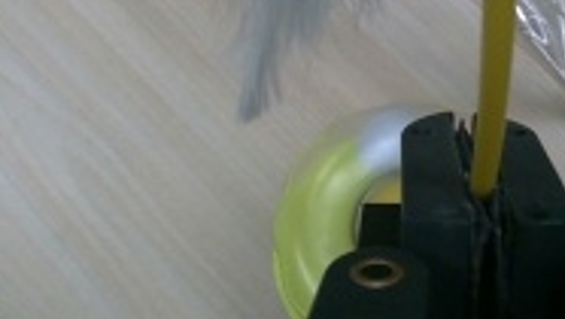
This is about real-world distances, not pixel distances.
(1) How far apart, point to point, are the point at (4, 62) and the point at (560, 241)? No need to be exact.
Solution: about 27 cm
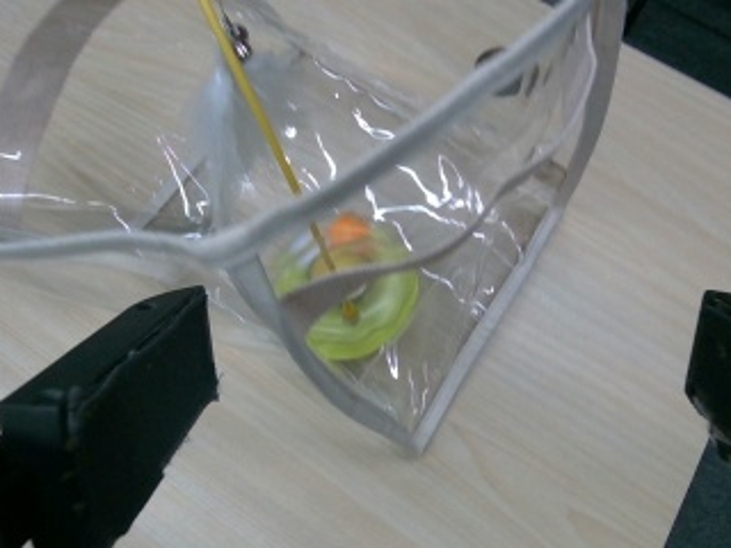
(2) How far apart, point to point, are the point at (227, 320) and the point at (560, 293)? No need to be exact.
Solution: about 23 cm
